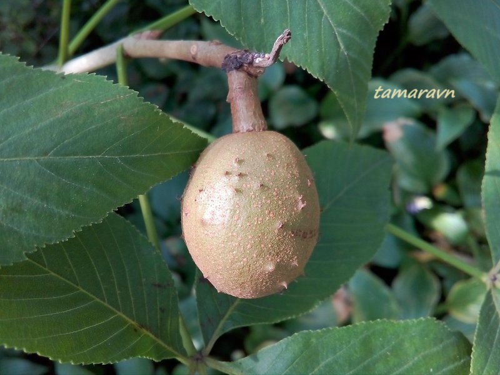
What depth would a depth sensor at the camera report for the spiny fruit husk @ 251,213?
Around 6.8 in.

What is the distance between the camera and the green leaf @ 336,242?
Around 9.1 in.

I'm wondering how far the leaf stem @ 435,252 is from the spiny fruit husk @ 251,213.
Around 3.4 in.

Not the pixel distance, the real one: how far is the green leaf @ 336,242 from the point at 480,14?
Around 3.2 in.

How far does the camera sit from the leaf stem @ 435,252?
Around 9.2 in.

